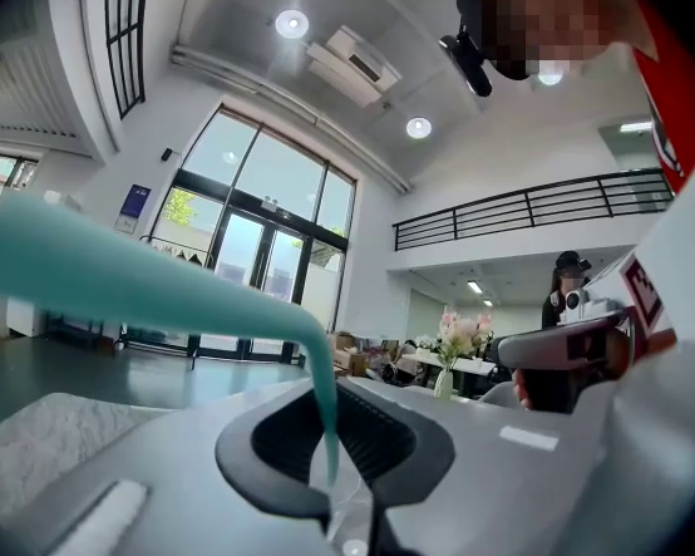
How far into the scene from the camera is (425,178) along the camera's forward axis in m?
4.64

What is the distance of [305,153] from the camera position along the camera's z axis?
12.309ft

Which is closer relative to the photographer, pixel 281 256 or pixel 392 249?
pixel 281 256

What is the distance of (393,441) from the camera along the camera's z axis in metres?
0.08

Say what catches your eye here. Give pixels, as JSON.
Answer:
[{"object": "straw", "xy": [121, 276]}]

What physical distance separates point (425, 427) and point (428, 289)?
6677 millimetres

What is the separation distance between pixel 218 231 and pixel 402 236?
163.16 inches

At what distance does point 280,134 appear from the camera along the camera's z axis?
10.901 feet

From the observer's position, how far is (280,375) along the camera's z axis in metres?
2.42

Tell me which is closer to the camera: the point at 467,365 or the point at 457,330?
the point at 457,330

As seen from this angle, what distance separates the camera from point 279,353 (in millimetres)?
3081

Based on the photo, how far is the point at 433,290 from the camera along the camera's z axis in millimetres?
6275

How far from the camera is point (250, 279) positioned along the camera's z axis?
9.397 feet

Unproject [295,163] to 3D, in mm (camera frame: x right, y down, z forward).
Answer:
(-1065, -2452, 3596)

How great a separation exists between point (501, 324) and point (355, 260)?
6.02m

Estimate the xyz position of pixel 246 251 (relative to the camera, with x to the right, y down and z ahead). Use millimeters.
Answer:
(-1663, -451, 2854)

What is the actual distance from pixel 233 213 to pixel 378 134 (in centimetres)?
431.2

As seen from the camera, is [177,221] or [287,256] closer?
[177,221]
